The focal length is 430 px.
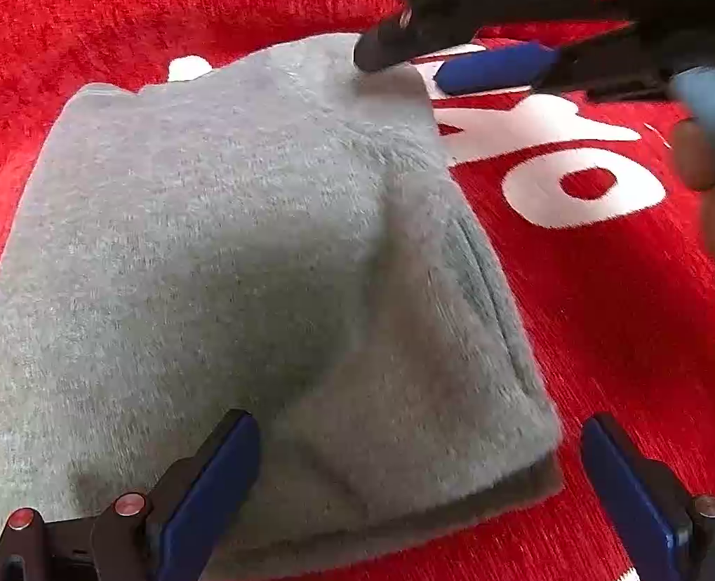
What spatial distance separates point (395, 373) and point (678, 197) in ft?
0.74

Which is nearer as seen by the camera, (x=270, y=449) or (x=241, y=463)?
(x=241, y=463)

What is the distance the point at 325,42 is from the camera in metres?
0.21

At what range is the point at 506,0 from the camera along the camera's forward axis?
0.09 m

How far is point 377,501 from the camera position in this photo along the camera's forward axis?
124 millimetres

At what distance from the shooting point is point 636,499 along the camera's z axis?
2.74 inches

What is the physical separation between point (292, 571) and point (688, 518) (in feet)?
0.38

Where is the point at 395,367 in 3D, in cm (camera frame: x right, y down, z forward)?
(1.2, 2.5, 14.0)

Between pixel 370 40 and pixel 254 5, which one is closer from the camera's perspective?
pixel 370 40

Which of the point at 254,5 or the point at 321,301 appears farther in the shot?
the point at 254,5

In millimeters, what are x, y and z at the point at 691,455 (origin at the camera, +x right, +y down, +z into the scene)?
(139, 71, 133)

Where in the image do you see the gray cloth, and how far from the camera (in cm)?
(248,278), 14.8 cm

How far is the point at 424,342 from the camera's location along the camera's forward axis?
0.454ft

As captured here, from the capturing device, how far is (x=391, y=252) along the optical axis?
0.15 meters

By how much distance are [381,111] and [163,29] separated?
0.707 ft

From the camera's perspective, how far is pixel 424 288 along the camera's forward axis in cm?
14.2

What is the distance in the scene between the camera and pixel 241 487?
10.4 cm
